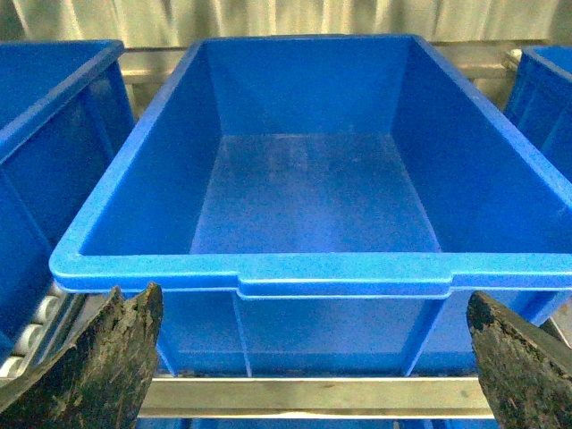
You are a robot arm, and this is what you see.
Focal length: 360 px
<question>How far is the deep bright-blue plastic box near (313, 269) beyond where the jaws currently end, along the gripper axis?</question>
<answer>8.0 centimeters.</answer>
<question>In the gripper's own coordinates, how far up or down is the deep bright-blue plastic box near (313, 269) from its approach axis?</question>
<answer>Down 5.2 centimeters.</answer>
